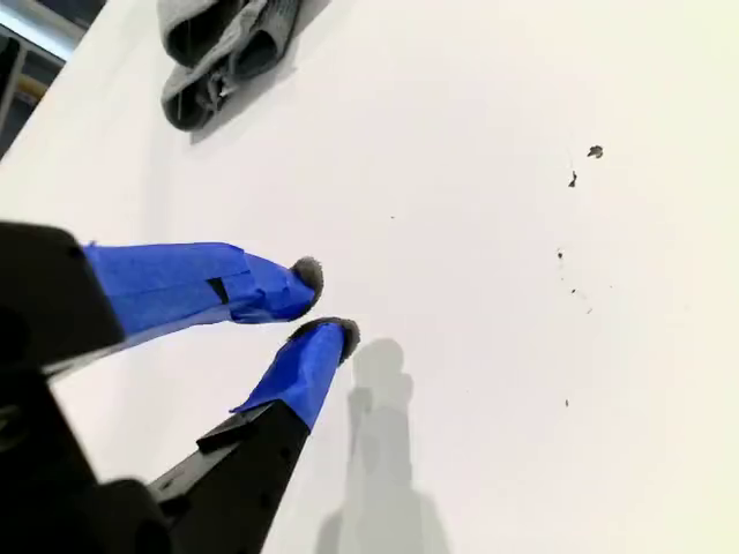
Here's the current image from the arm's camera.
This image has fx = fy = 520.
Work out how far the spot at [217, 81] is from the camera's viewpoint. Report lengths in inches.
11.2in
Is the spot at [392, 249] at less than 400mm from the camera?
yep
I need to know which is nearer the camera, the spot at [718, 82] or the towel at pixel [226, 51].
the spot at [718, 82]
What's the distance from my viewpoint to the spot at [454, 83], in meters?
0.177m
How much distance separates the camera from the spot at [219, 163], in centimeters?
27.3cm
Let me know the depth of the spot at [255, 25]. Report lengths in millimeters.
261mm
